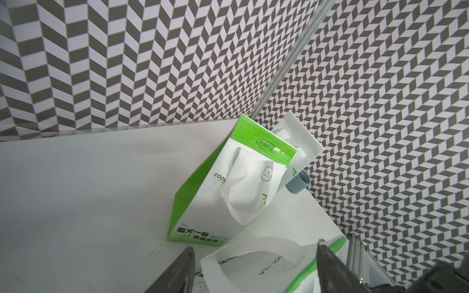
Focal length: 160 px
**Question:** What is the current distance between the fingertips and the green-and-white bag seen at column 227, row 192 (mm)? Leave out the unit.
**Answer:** 153

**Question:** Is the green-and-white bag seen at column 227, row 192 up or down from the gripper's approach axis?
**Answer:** down

